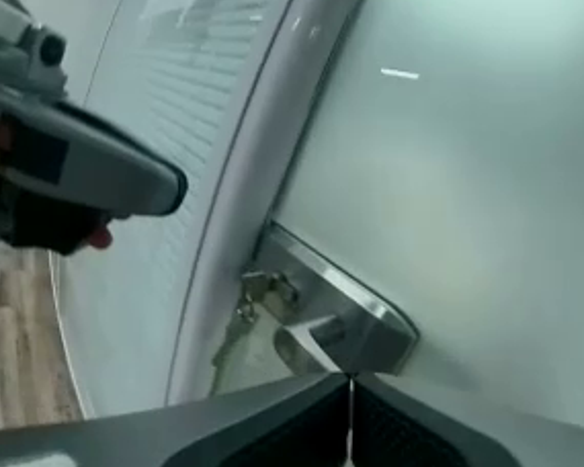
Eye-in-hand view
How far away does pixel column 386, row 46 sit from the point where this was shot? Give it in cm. 25
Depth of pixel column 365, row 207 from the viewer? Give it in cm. 26
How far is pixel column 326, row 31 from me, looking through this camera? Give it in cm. 25
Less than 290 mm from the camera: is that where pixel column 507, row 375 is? yep
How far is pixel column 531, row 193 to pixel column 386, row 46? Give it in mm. 184
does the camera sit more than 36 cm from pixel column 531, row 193 nope
